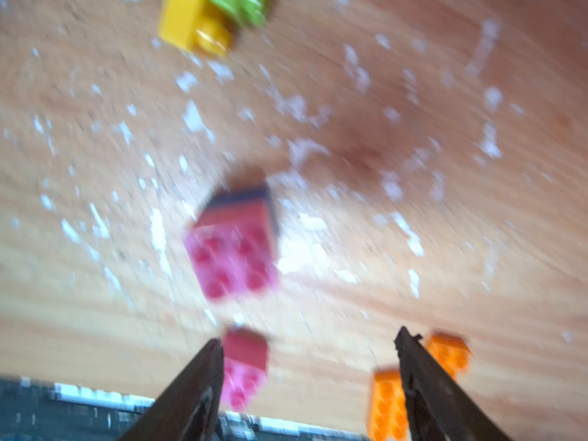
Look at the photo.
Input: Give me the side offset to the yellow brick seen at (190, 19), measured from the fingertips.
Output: left by 4 cm
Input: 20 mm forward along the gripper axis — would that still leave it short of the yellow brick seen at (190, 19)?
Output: yes
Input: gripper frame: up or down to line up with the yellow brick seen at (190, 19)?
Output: up
